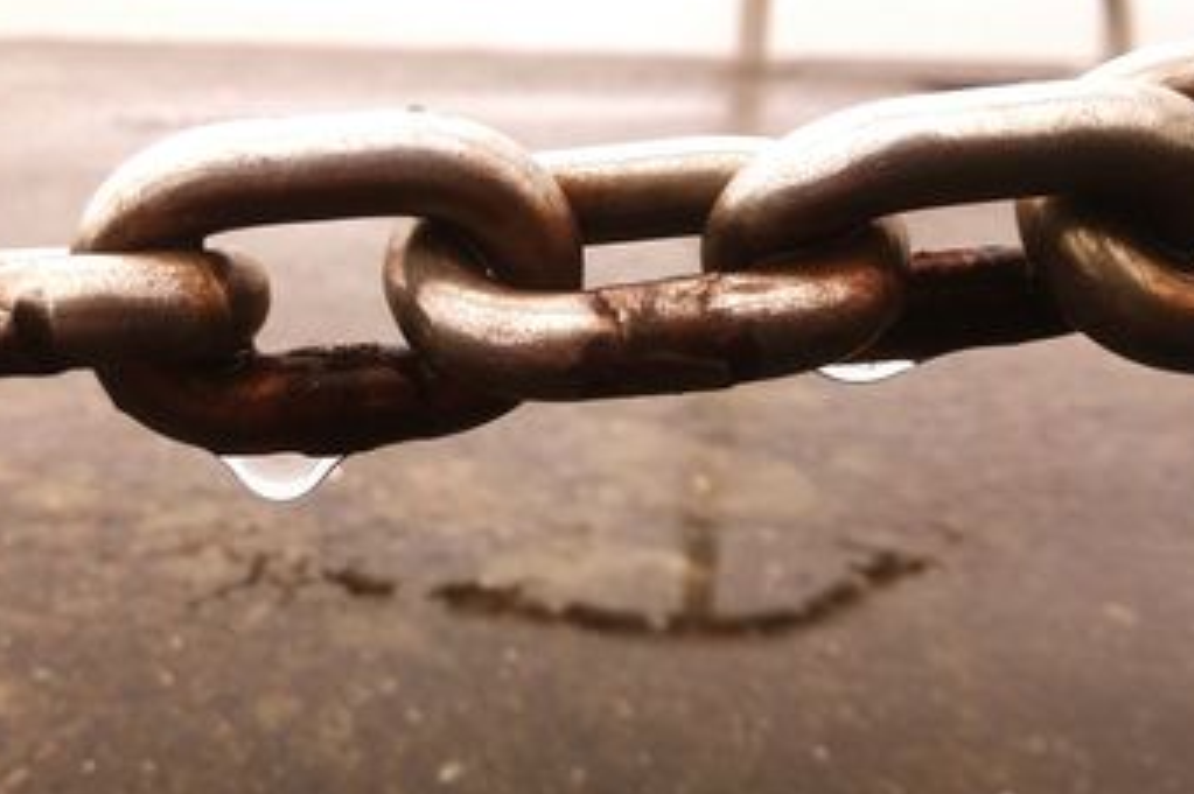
The distance separating point <1069, 120> and the oval chain link near <642, 313> is roughly 0.030m.
Point <1090, 120> sits 0.151m from the camera.
The real-world distance between point <155, 295> and point <1090, 120> is approximately 0.060m.
Looking through the camera, point <155, 295> is about 0.148m away.
